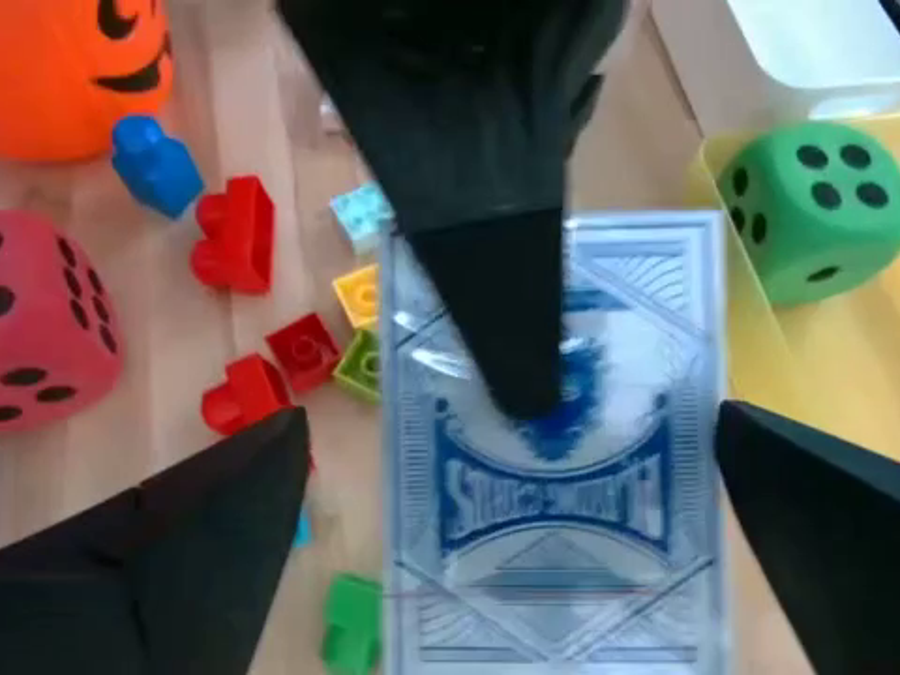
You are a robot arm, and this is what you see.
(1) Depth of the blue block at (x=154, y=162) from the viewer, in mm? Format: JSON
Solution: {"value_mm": 339}
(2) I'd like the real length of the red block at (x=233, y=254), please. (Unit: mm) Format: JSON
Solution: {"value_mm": 65}
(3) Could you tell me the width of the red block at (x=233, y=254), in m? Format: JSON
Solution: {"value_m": 0.039}
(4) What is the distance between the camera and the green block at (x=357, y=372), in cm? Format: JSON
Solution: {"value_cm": 32.5}
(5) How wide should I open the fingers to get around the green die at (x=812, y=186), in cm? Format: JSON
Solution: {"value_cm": 8.7}
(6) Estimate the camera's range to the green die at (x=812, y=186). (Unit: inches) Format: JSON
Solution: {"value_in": 12.5}
